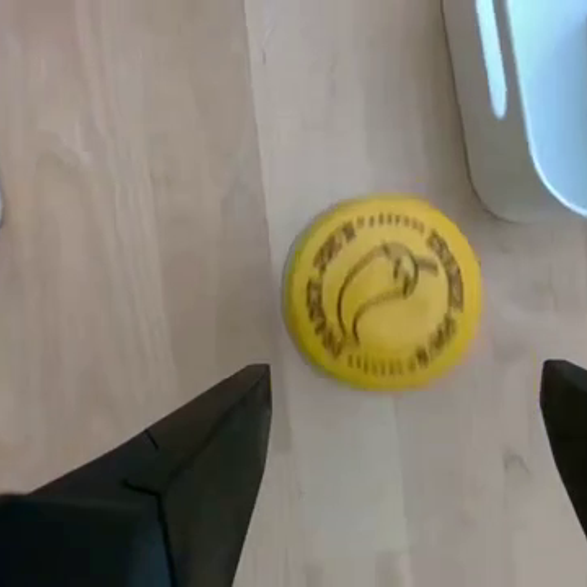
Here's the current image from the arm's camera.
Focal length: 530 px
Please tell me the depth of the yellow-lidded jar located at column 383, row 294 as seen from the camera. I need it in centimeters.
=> I'd say 12.3 centimeters.
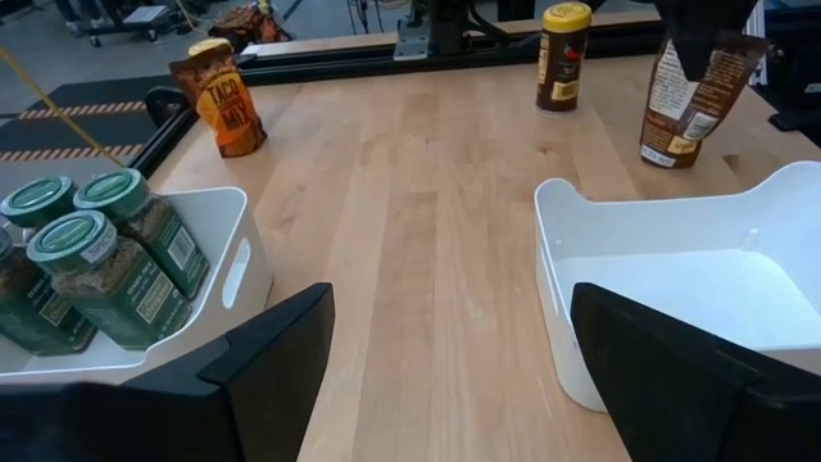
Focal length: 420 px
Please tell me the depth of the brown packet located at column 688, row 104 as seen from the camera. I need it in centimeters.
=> I'd say 35.1 centimeters.
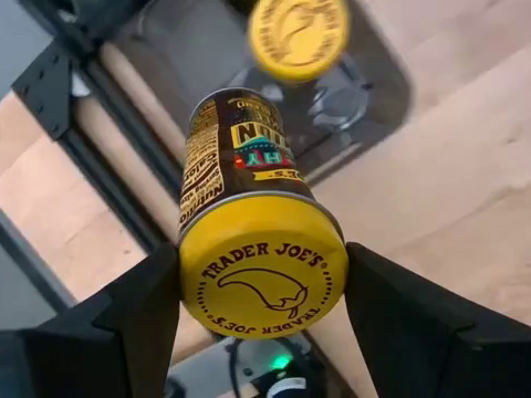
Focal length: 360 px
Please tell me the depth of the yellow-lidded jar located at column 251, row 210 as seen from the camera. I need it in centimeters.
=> I'd say 8.5 centimeters.
